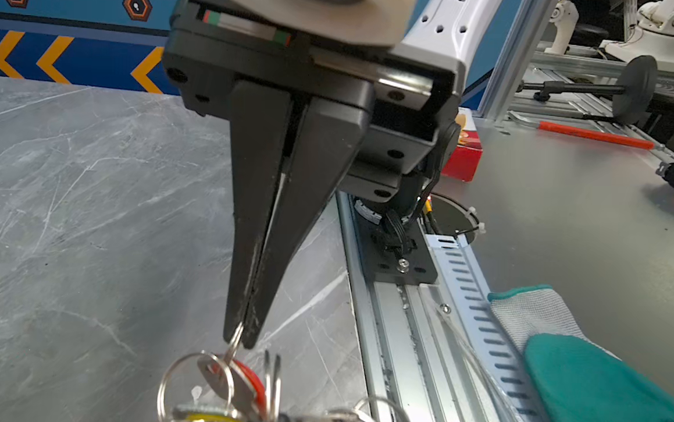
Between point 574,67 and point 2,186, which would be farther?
point 574,67

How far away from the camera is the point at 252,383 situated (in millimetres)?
105

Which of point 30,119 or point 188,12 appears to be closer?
point 188,12

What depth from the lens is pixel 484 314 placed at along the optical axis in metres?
0.378

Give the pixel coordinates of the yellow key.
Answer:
(205, 418)

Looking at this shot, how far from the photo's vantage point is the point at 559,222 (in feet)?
1.711

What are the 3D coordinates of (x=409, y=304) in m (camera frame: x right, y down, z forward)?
(0.061, 0.079, 0.371)

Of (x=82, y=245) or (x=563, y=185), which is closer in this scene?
(x=82, y=245)

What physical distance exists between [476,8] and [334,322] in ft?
0.893

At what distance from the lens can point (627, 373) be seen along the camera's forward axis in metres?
0.340

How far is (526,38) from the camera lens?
66.6 cm

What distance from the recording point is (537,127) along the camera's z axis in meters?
0.740

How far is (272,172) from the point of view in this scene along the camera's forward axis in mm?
122

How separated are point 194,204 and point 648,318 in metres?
0.453

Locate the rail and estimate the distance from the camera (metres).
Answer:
(405, 366), 0.319 metres

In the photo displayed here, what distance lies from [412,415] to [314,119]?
9.49 inches

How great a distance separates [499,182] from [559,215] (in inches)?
3.04

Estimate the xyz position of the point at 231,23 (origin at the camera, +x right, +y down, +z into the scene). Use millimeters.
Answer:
(-35, -57, 124)

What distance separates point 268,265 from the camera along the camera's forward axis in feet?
0.405

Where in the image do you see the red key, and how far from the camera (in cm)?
(252, 383), 10.5 cm
